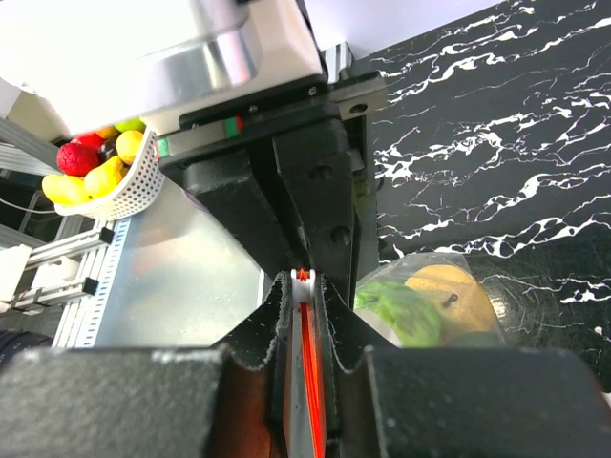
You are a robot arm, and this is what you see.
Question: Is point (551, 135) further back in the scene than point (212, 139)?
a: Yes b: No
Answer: a: Yes

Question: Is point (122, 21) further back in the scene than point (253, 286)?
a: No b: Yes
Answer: a: No

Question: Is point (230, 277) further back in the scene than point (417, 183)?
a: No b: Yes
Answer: b: Yes

